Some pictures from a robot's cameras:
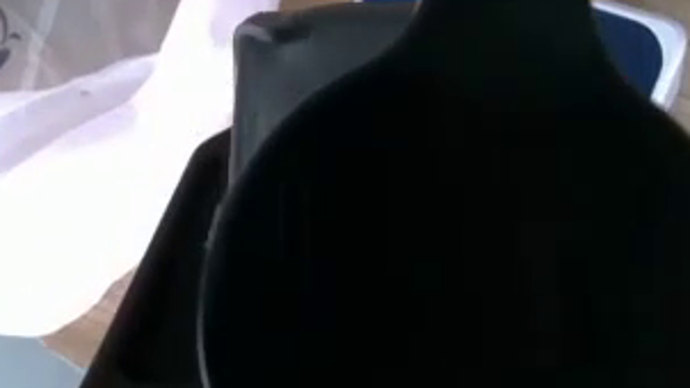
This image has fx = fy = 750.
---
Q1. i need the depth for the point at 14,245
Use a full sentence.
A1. The photo places the point at 14,245 at a depth of 269 mm.

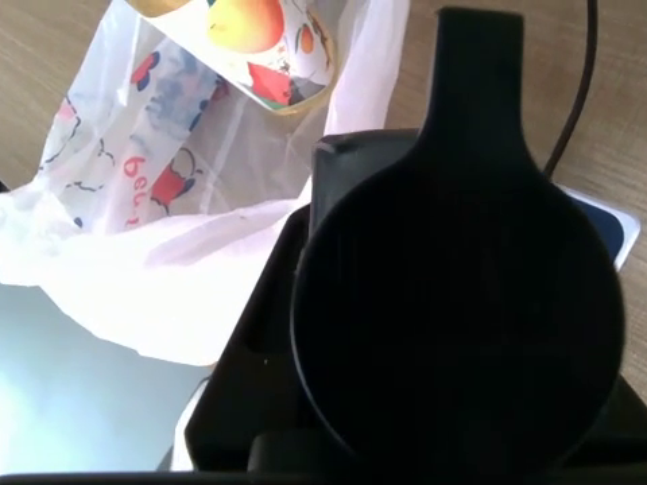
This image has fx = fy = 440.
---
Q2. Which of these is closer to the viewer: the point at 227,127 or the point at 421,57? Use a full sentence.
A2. In the depth comparison of the point at 227,127 and the point at 421,57, the closer one is the point at 421,57.

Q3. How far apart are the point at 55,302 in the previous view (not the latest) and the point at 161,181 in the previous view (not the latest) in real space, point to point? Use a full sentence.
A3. Measured point to point, the point at 55,302 in the previous view (not the latest) and the point at 161,181 in the previous view (not the latest) are 71 mm apart.

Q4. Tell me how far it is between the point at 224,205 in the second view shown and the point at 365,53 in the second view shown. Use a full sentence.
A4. Measured point to point, the point at 224,205 in the second view shown and the point at 365,53 in the second view shown are 173 mm apart.

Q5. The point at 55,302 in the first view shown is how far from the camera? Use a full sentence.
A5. The distance between the lens and the point at 55,302 in the first view shown is 287 mm.

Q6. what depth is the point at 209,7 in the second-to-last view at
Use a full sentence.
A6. The point at 209,7 in the second-to-last view is at a depth of 235 mm.

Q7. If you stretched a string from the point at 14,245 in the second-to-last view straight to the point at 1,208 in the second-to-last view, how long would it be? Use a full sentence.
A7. The point at 1,208 in the second-to-last view lies at a distance from the point at 14,245 in the second-to-last view of about 17 mm.

